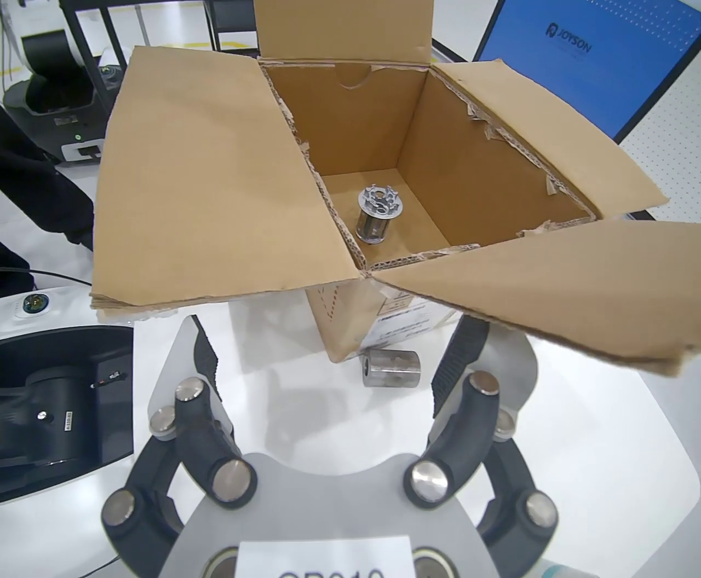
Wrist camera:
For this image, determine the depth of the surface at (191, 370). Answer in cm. 9.3 centimeters
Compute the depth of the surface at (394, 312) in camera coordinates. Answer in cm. 21.1 centimeters
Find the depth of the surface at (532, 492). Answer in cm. 6.8 centimeters
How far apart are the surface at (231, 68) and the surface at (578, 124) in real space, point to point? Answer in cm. 39.3 centimeters
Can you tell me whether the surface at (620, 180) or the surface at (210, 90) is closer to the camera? The surface at (210, 90)
